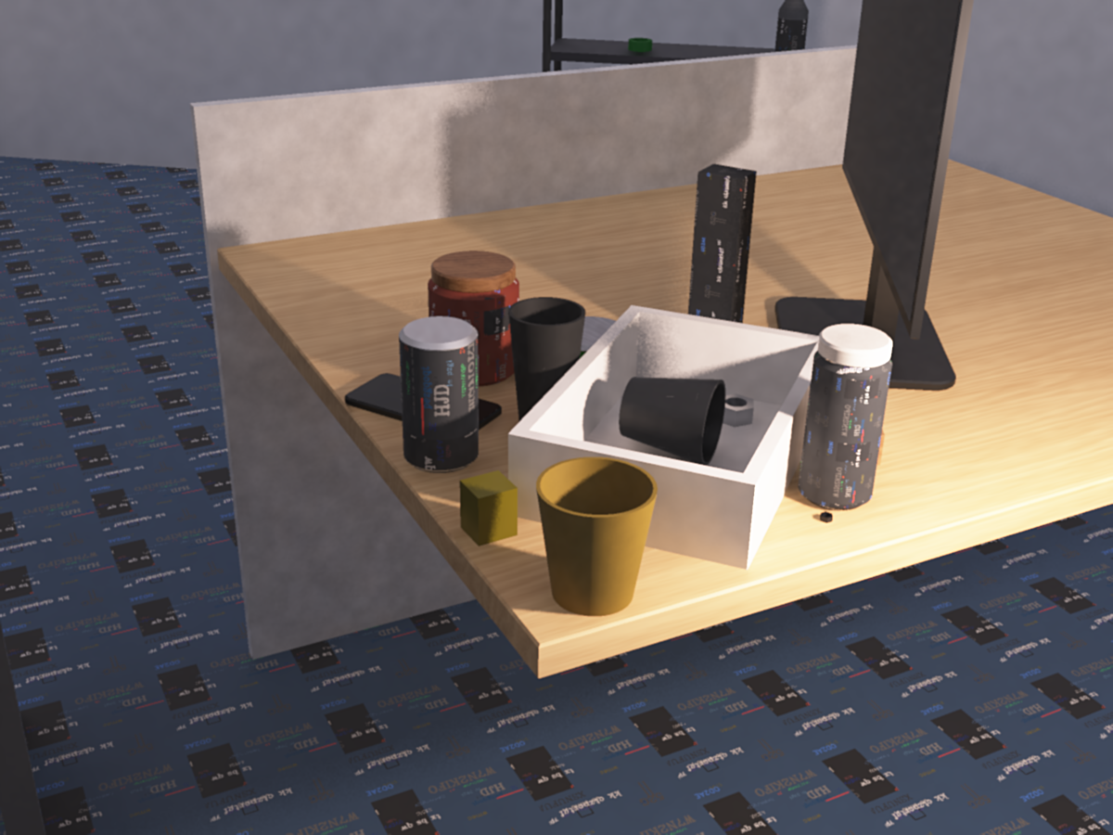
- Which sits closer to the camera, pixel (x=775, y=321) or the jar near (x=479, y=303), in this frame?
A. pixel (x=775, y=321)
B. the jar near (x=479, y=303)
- B.
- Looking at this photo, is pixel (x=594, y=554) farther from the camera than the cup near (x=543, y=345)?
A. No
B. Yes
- A.
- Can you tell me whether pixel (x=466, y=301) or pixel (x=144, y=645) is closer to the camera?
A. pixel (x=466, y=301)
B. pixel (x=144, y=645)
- A.
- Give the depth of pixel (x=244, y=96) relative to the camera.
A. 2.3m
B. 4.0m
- B.
